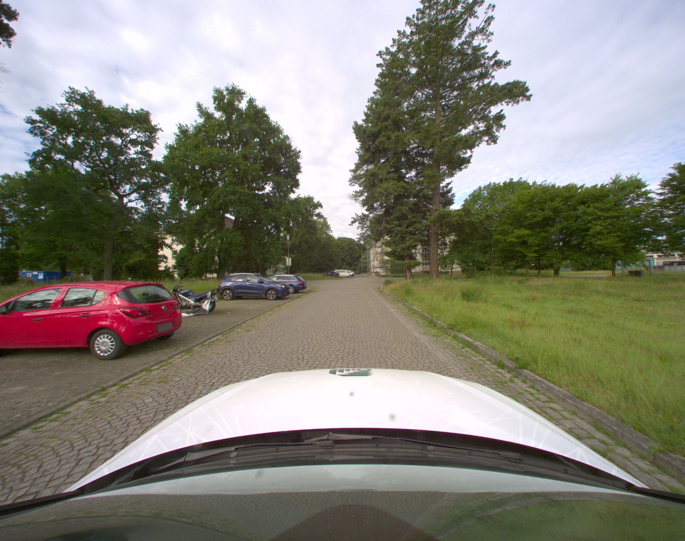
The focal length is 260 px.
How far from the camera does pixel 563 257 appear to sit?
2851 centimetres

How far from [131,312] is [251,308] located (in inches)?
278

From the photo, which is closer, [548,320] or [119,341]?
[119,341]

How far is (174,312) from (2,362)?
2740mm

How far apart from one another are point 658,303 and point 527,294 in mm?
4209

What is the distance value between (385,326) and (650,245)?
3090 cm

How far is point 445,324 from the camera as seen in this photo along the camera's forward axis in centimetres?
700

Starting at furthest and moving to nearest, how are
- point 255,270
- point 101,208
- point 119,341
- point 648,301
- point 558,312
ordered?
point 255,270 → point 101,208 → point 648,301 → point 558,312 → point 119,341

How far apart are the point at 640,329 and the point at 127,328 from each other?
35.6ft

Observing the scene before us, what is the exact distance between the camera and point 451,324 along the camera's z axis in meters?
6.70

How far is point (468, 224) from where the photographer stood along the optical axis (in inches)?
862

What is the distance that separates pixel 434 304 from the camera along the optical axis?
10092mm

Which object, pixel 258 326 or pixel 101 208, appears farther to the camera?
pixel 101 208

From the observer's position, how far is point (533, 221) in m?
28.7

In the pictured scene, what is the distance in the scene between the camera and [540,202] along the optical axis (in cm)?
2912

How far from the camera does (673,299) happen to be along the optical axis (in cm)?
953

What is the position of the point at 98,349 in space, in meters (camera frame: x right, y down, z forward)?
(-4.66, 1.49, 5.05)

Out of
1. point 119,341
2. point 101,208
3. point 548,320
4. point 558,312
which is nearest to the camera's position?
point 119,341

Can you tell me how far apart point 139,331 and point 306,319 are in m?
4.28

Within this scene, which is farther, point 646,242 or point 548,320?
point 646,242

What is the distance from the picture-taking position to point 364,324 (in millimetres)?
7539

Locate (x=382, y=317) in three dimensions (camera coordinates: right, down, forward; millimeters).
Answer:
(1362, 1578, 8834)

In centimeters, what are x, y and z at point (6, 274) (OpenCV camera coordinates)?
(-4239, 55, 3353)
